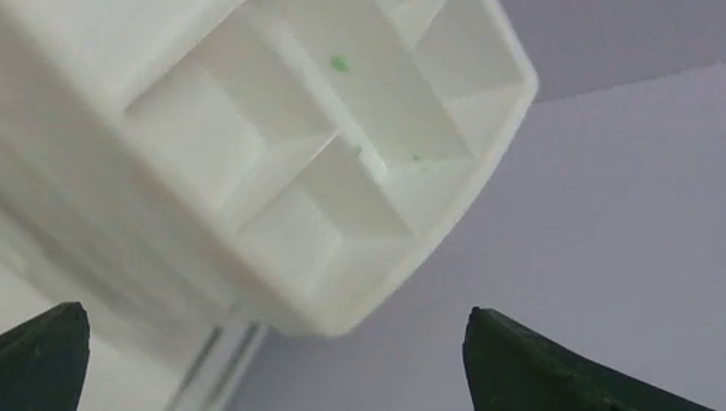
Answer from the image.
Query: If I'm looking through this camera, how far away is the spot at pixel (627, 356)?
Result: That's 38.4 centimeters.
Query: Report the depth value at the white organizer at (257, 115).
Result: Depth: 30.9 centimeters.
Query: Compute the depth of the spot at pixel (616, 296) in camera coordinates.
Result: Estimated at 41.8 centimeters.
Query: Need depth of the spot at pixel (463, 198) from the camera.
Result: I'd estimate 30.8 centimeters.
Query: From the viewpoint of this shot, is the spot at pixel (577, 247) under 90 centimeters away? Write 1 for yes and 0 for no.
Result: 1
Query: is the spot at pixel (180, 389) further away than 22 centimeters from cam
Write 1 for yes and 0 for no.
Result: 1
